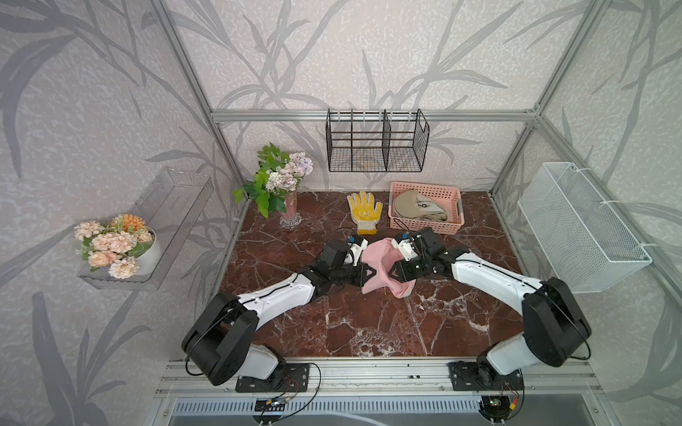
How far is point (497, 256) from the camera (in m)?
1.014
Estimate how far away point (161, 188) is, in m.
0.747
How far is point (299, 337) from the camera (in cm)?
82.4
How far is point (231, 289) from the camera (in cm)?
93.3
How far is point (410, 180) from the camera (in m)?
1.234
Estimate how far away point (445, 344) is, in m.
0.812
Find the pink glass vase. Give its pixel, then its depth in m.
(291, 219), 1.086 m
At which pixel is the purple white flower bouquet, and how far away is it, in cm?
(279, 174), 85.2 cm
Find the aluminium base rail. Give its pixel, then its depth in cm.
(420, 376), 76.1 cm
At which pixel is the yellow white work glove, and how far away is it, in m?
(364, 213), 1.139 m
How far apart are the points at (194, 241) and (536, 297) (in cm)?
98.8
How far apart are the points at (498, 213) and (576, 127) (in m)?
0.468
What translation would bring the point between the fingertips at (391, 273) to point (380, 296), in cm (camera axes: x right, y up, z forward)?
-3.4, -8.7, 4.2
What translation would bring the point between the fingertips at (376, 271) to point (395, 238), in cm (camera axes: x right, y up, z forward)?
5.9, 10.7, -0.9
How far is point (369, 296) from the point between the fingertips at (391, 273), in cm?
12.3
